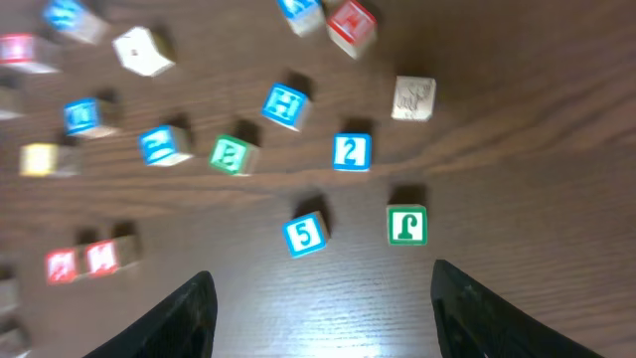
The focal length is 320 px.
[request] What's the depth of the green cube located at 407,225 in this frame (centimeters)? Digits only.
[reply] 25.6
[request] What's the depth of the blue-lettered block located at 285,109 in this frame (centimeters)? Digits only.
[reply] 27.6
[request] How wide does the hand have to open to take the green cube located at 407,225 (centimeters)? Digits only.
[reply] 3.0
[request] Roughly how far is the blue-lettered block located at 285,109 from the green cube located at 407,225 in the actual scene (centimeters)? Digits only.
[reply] 13.9
